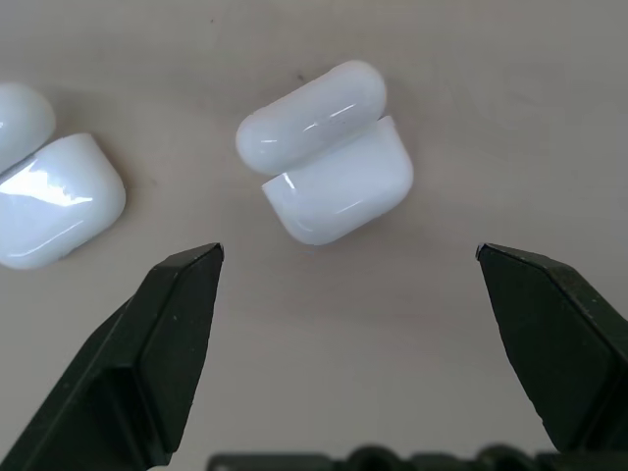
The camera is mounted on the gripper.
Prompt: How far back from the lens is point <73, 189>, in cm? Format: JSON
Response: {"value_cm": 11.6}

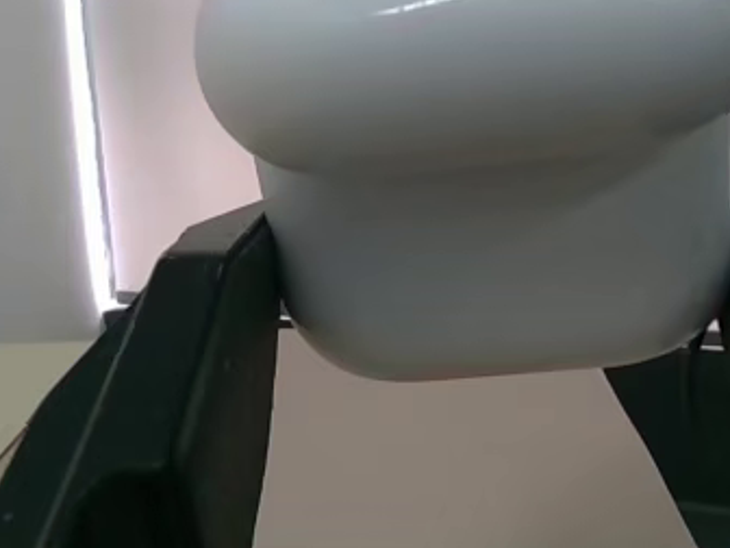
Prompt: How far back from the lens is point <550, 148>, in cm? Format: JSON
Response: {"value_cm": 8.0}

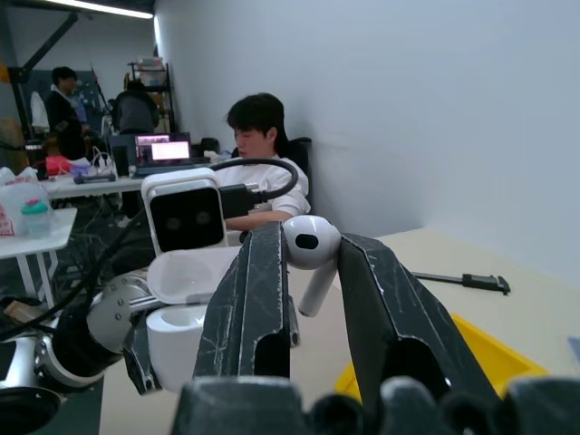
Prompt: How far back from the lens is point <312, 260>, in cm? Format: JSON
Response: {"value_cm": 9.8}

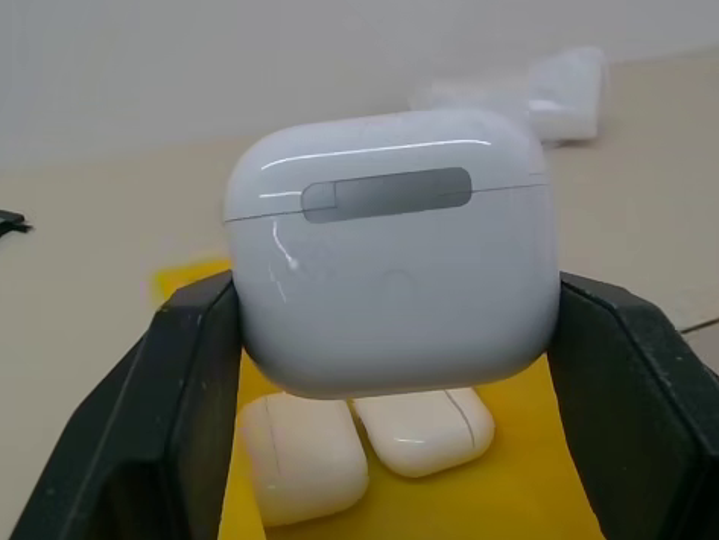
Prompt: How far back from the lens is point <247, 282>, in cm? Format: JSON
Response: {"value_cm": 9.0}

